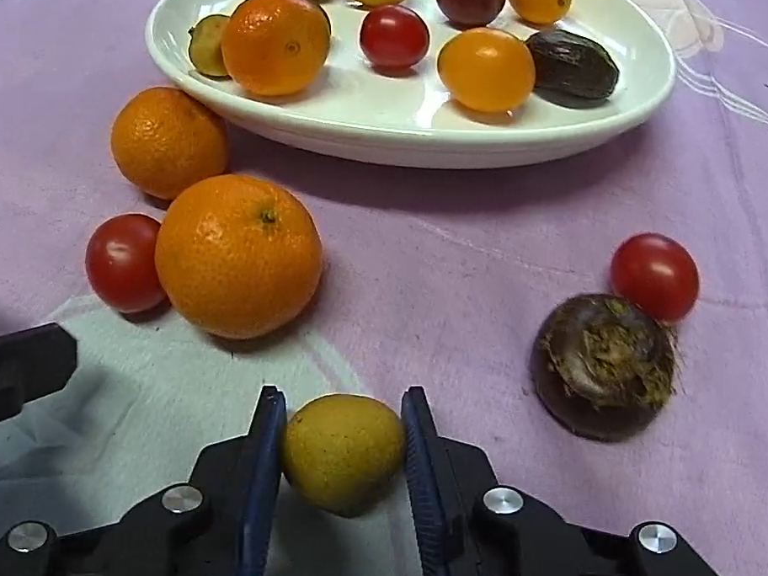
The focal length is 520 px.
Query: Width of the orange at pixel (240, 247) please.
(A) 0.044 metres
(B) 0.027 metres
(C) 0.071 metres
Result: (A) 0.044 metres
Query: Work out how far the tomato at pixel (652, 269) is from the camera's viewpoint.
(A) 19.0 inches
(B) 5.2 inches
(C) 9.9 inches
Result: (B) 5.2 inches
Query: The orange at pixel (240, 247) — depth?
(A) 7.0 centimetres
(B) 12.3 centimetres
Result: (B) 12.3 centimetres
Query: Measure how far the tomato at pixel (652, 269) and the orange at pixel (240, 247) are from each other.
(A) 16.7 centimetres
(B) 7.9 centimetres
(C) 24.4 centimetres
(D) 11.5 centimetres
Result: (D) 11.5 centimetres
